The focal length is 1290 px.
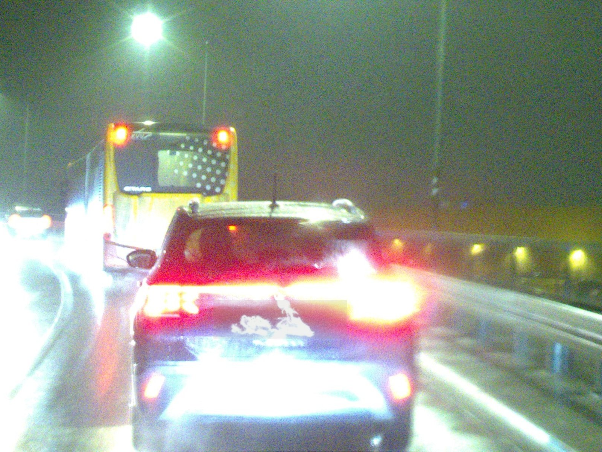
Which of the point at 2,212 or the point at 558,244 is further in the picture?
the point at 2,212

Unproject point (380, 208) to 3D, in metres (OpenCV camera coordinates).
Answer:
(0.43, -0.09, 6.86)

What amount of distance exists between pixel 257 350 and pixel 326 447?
0.62 m

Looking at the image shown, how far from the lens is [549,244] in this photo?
67.0ft

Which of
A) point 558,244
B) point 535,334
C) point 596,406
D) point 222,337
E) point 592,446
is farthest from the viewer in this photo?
point 558,244

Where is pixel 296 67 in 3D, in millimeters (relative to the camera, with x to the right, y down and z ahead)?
(-22, -825, 6769)

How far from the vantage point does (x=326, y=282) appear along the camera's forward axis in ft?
22.4

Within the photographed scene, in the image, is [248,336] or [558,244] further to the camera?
[558,244]

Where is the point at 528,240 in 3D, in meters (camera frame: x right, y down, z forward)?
(3.79, 0.24, 21.50)

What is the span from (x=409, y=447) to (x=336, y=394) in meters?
0.52

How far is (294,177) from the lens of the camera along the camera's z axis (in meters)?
6.83

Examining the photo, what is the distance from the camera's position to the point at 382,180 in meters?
6.93

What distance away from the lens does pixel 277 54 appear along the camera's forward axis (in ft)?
22.7

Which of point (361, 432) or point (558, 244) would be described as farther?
point (558, 244)

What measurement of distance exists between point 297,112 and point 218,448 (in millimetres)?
1813

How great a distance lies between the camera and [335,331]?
22.5 feet

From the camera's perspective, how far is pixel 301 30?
261 inches

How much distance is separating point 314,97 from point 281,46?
36 cm

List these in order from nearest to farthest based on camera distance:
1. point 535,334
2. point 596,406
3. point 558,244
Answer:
point 596,406 → point 535,334 → point 558,244

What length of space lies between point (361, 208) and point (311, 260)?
0.39m

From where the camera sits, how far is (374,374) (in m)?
6.79

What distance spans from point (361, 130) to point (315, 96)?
0.32 meters

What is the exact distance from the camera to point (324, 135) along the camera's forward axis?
22.6ft
